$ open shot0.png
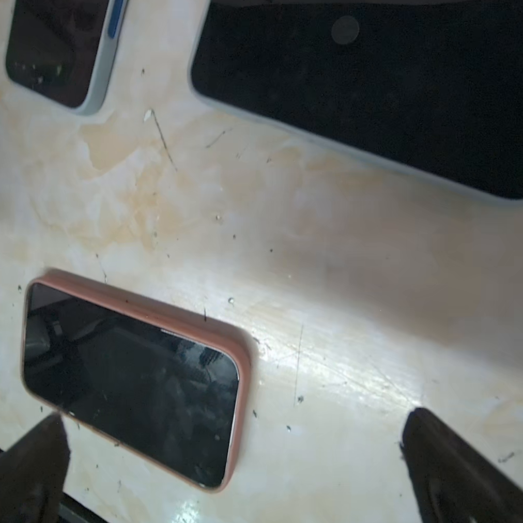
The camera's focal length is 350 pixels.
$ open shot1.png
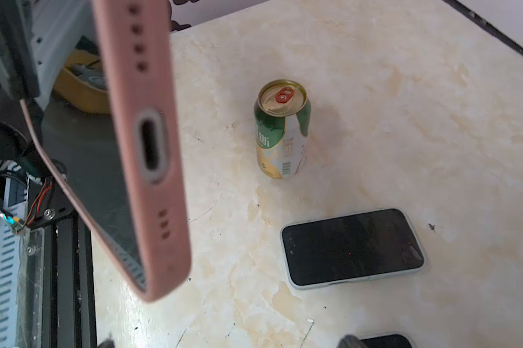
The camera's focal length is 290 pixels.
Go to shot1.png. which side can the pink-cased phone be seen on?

Left

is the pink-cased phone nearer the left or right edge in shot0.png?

Left

